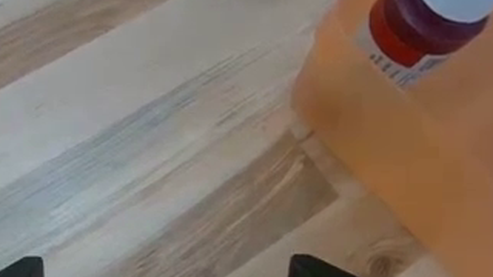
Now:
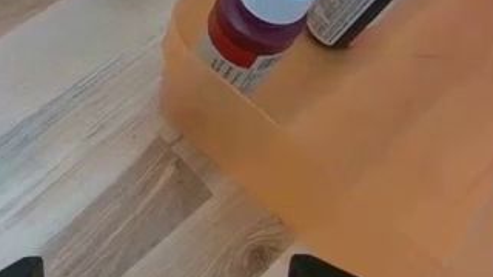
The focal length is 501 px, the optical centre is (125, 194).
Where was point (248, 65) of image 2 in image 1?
[411, 63]
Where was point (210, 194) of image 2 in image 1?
[336, 196]
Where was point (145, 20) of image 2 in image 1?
[283, 11]
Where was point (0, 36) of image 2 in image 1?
[137, 15]
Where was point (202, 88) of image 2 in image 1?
[354, 83]
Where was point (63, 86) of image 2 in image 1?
[196, 71]
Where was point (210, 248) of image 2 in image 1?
[332, 251]
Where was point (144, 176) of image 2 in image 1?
[269, 169]
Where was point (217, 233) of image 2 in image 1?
[341, 236]
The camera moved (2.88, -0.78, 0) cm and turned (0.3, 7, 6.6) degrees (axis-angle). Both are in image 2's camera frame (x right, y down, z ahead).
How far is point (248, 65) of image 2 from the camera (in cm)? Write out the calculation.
Match in image 1: (411, 63)
Lens distortion: small
Corrected for the turn = (411, 63) rotated by (-0.3, -7, -6.6) degrees = (319, 46)
Parallax in x = 319 - 248 = 71 px
Pixels from centre = 319 - 125 = 194 px
Depth = (focal length * move right - pixels from centre * move ahead) / parallax = (501 * 2.88 - 194 * 0) / 71 = (1442.88 - 0) / 71 = 1442.88 / 71 = 20.3 cm
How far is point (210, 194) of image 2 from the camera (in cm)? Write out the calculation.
Match in image 1: (336, 196)
Lens distortion: small
Corrected for the turn = (336, 196) rotated by (-0.3, -7, -6.6) degrees = (266, 179)
Parallax in x = 266 - 210 = 56 px
Pixels from centre = 266 - 125 = 141 px
Depth = (focal length * move right - pixels from centre * move ahead) / parallax = (501 * 2.88 - 141 * 0) / 56 = (1442.88 - 0) / 56 = 1442.88 / 56 = 25.8 cm
